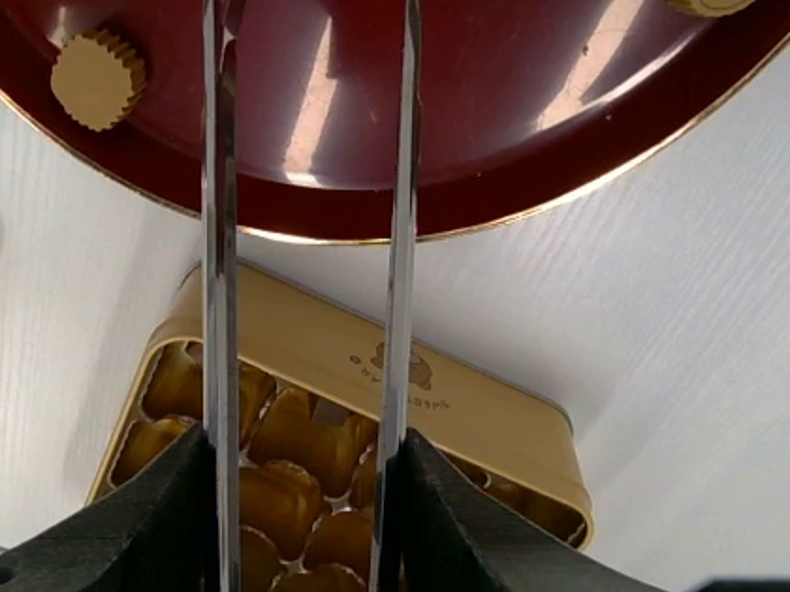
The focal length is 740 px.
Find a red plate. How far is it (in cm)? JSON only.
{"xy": [563, 68], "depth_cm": 23.5}
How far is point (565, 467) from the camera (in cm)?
28.3
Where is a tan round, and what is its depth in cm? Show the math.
Position in the image: (98, 77)
Edges: (66, 108), (128, 46)
Span in the image = sqrt((128 - 66)**2 + (108 - 46)**2) = 88 px
Physical span ~ 2.9 cm
Distance = focal length * physical span / span in the image = 740 * 2.9 / 88 = 24.4 cm
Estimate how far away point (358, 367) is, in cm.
27.1
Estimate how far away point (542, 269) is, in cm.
28.0
